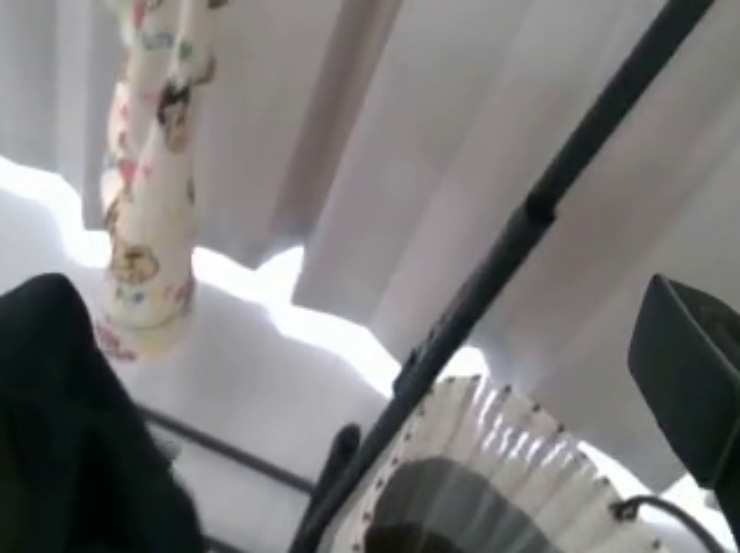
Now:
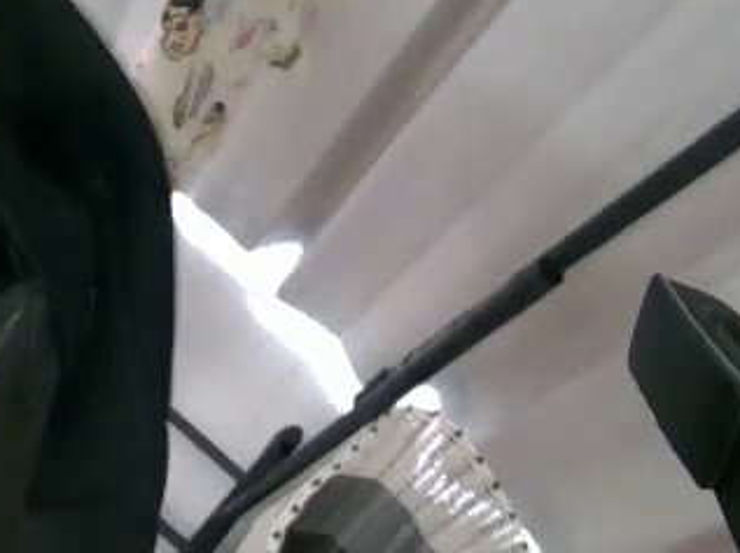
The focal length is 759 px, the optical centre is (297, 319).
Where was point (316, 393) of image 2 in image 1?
[361, 384]
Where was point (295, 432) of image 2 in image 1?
[352, 430]
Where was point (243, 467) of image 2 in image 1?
[313, 480]
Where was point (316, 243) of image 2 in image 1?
[315, 240]
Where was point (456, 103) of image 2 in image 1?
[405, 65]
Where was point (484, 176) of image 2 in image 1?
[455, 126]
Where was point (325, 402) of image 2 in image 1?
[372, 391]
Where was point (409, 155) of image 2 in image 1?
[376, 129]
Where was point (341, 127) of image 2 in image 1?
[303, 122]
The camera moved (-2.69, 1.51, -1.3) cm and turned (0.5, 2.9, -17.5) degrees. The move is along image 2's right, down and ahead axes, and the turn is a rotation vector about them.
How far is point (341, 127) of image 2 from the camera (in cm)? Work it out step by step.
Same point in image 1: (303, 122)
Lens distortion: small
Corrected for the turn = (303, 122) rotated by (-0.5, -2.9, 17.5) degrees = (323, 134)
Parallax in x = 323 - 341 = -18 px
Pixels from centre = 323 - 297 = 26 px
Depth = (focal length × move right - pixels from centre × move ahead) / parallax = (759 × (-2.69) - 26 × (-1.3)) / (-18) = (-2041.71 - (-33.8)) / (-18) = -2007.91 / (-18) = 111.6 cm
